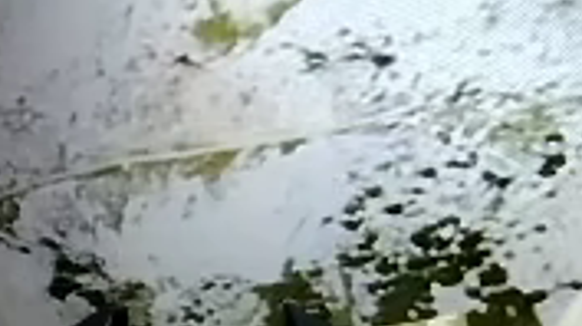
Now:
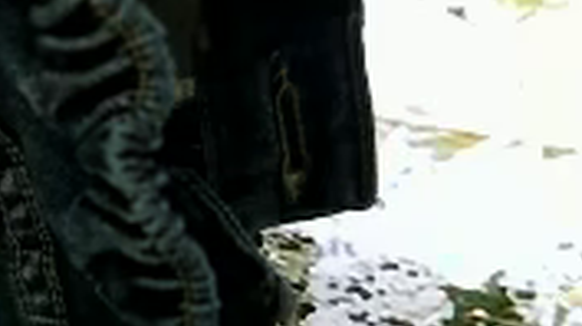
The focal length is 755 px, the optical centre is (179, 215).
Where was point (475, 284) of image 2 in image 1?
[280, 280]
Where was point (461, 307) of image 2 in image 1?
[277, 304]
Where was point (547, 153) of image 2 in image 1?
[293, 148]
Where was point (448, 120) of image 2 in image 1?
[211, 144]
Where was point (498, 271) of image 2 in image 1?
[293, 262]
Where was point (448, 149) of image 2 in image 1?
[220, 169]
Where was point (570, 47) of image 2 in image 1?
[278, 59]
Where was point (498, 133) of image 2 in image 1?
[251, 143]
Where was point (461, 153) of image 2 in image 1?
[230, 169]
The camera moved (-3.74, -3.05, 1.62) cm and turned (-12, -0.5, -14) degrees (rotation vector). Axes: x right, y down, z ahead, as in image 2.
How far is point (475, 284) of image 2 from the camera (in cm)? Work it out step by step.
In image 1: (280, 280)
Lens distortion: small
Corrected for the turn = (280, 280) rotated by (12, 0.5, 14) degrees = (287, 146)
Parallax in x = 287 − 475 = -188 px
Pixels from centre = 287 − 179 = 108 px
Depth = (focal length × move right − pixels from centre × move ahead) ÷ parallax = (755 × (-3.74) − 108 × 1.62) ÷ (-188) = (-2823.7 − 174.96) ÷ (-188) = -2998.66 ÷ (-188) = 16.0 cm
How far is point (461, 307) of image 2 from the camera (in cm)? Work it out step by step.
In image 1: (277, 304)
Lens distortion: small
Corrected for the turn = (277, 304) rotated by (12, 0.5, 14) degrees = (278, 169)
Parallax in x = 278 − 461 = -183 px
Pixels from centre = 278 − 179 = 99 px
Depth = (focal length × move right − pixels from centre × move ahead) ÷ parallax = (755 × (-3.74) − 99 × 1.62) ÷ (-183) = (-2823.7 − 160.38) ÷ (-183) = -2984.08 ÷ (-183) = 16.3 cm
